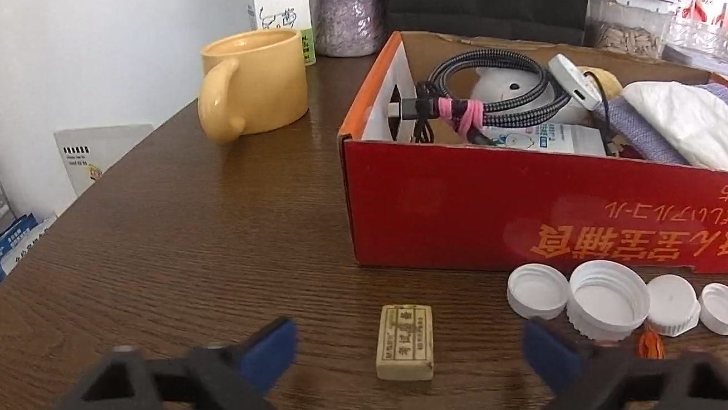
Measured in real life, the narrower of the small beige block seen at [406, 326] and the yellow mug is the small beige block.
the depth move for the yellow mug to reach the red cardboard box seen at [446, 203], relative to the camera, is closer
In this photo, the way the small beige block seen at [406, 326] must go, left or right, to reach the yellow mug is left.
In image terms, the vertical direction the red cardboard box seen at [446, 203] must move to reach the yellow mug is up.
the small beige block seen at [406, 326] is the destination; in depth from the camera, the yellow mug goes closer
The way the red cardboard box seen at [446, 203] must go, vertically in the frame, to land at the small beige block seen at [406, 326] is down.
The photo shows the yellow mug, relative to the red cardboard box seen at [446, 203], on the left.
